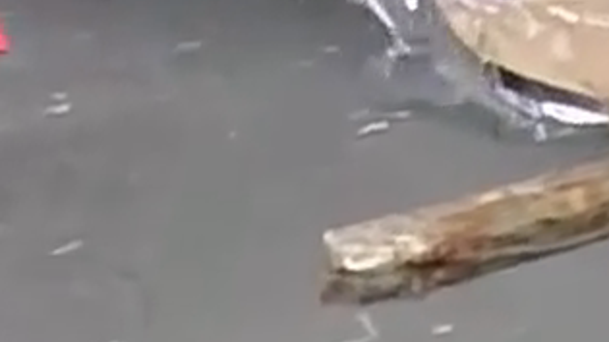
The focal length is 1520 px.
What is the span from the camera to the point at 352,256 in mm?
861

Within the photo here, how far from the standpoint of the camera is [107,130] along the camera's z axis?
105.3 cm

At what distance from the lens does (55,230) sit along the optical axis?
952mm

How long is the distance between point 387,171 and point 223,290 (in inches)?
6.74

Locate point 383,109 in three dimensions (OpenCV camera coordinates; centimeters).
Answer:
(5.4, -4.2, 104.0)

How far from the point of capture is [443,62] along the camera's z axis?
40.81 inches

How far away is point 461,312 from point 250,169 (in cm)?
21.2

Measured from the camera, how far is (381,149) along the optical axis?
102.5 cm

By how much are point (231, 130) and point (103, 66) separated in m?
0.13

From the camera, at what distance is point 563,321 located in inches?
32.98

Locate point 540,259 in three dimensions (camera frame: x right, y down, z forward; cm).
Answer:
(13.7, 5.2, 88.3)

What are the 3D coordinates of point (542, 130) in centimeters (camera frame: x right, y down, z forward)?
(16.0, -2.7, 101.9)

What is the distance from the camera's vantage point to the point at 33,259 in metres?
0.93

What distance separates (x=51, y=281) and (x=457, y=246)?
24.0cm

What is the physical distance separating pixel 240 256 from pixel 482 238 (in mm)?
148

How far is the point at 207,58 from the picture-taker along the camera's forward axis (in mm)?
1134

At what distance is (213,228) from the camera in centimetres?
95.8

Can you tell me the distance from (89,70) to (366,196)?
9.79 inches
